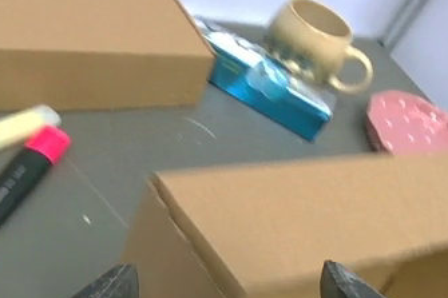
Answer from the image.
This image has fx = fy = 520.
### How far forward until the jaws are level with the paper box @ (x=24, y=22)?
~12.5 inches

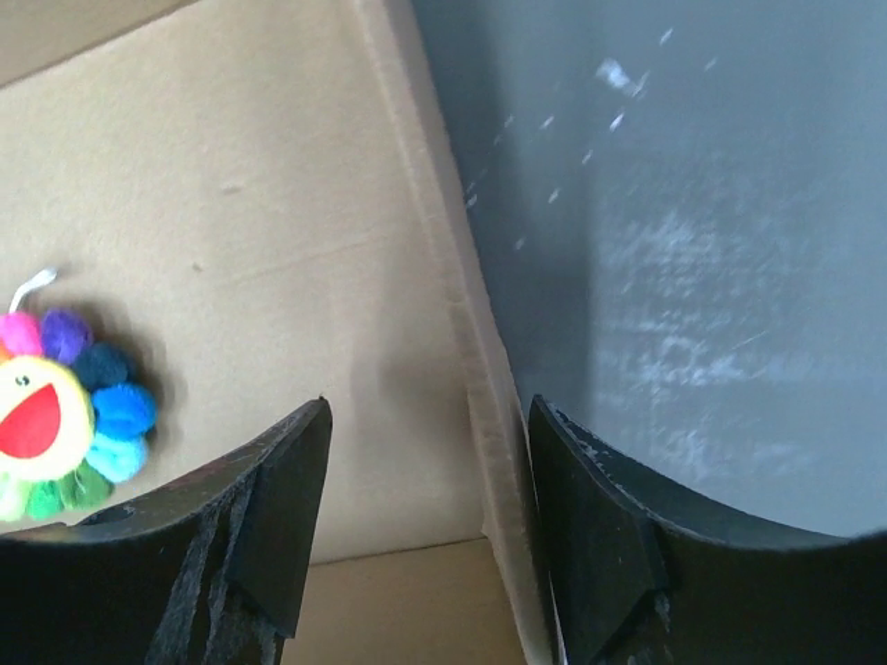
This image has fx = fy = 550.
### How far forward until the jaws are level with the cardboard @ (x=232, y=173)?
~2.4 inches

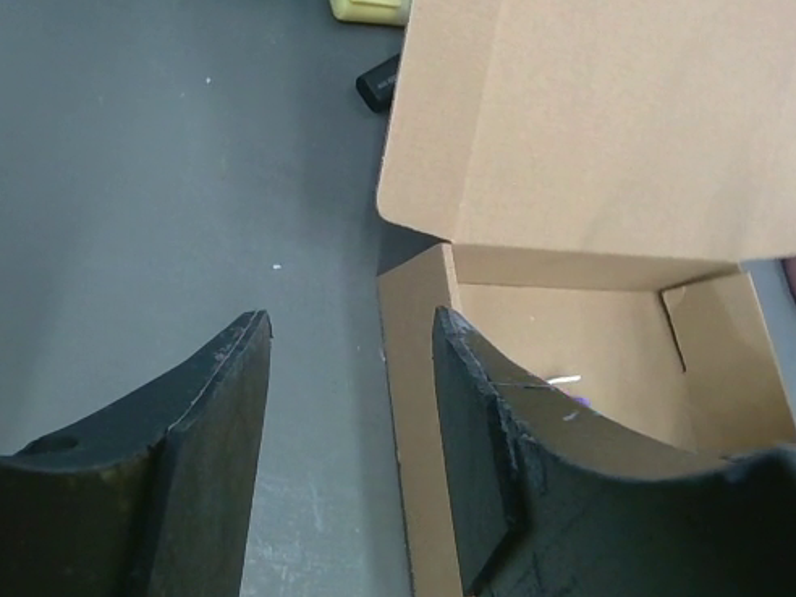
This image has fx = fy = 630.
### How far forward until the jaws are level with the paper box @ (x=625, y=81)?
~7.9 inches

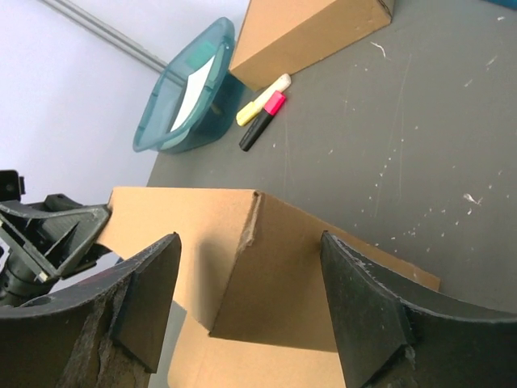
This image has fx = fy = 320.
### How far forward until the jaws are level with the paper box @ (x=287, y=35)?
~14.1 inches

